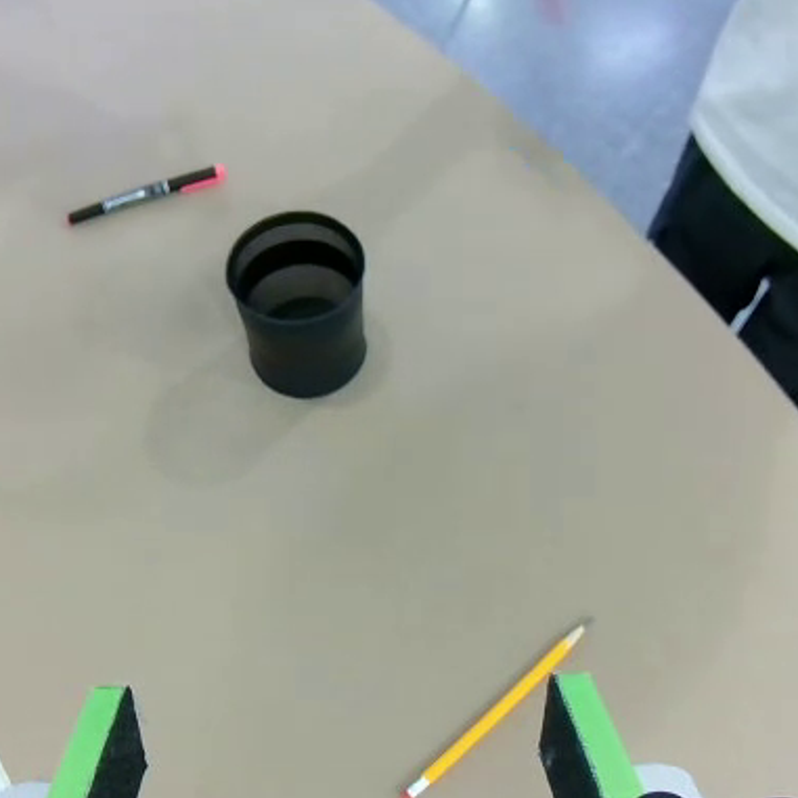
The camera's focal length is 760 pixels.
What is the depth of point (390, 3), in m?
2.05
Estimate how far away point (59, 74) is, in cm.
65.5
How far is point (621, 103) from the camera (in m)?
1.84
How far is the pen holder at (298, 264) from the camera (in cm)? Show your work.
Physical size: about 12.3 cm
Opposite edges: (294, 212), (298, 396)
Apparent size = sqrt((298 - 294)^2 + (396 - 212)^2) = 184 px
Depth = focal length * physical size / apparent size = 760 * 12.3 / 184 = 50.8 cm
